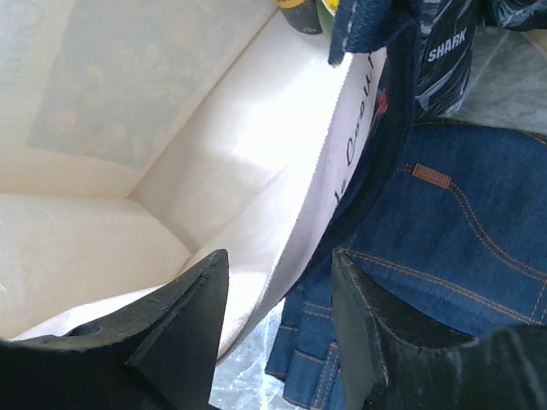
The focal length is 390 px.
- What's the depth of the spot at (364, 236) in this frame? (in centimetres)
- 30.5 cm.
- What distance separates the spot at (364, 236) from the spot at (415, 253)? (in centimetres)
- 4.1 cm.
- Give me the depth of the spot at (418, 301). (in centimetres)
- 29.7 cm.
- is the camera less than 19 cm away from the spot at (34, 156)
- No.
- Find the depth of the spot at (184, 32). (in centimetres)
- 33.1 cm.
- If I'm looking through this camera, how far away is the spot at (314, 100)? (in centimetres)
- 35.6 cm.
